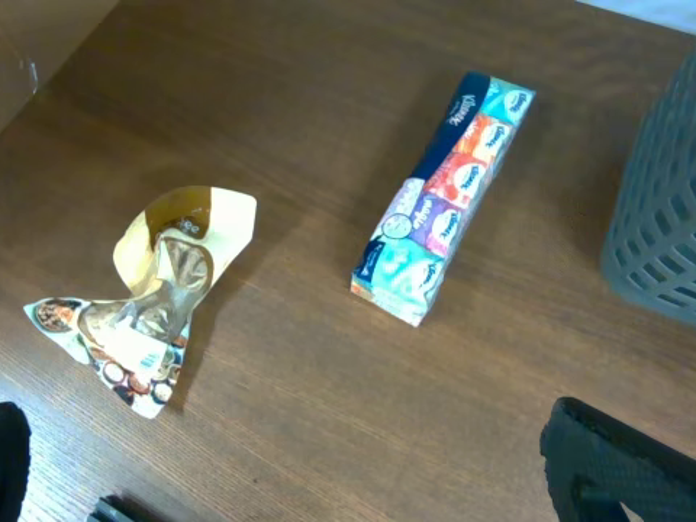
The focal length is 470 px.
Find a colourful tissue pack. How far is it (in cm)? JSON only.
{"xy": [399, 273], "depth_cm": 39.9}
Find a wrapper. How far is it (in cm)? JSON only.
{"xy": [122, 335], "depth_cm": 40.6}
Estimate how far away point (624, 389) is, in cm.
41.4
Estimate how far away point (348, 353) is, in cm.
43.7
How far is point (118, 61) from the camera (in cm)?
58.7
